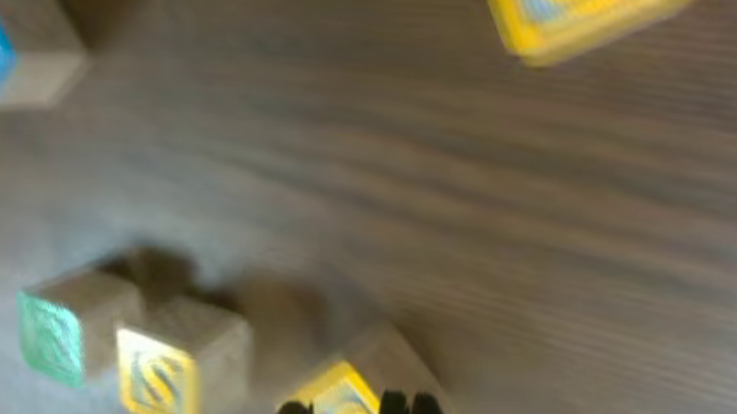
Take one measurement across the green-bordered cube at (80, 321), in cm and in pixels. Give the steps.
Actual span ≈ 4.0 cm
Edge pixels: (78, 273), (84, 383)
Span in the image = sqrt((84 - 78)^2 + (383 - 273)^2) = 110 px
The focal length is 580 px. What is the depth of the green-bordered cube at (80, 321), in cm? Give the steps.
Depth = focal length * actual span / span in the image = 580 * 4.0 / 110 = 21.1 cm
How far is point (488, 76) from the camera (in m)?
0.146
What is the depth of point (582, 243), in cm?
14.5
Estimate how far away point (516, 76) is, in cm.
14.3
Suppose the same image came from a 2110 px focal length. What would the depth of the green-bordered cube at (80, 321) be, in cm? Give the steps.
Depth = focal length * actual span / span in the image = 2110 * 4.0 / 110 = 76.7 cm
